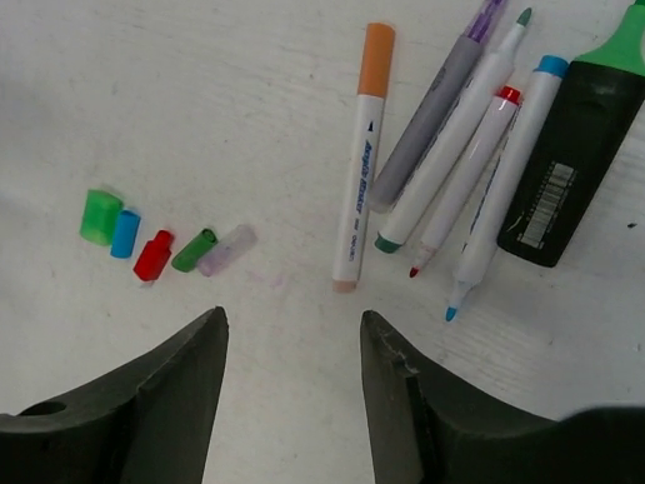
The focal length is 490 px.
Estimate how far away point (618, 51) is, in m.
0.167
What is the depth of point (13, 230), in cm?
39.5
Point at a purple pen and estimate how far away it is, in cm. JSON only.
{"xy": [453, 75], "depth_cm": 20.1}
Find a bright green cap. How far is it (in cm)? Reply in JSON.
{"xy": [103, 206], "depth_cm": 31.6}
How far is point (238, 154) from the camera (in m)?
0.270
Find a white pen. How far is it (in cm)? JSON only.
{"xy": [494, 69], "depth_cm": 19.3}
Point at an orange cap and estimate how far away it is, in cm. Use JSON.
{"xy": [380, 35], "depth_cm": 21.4}
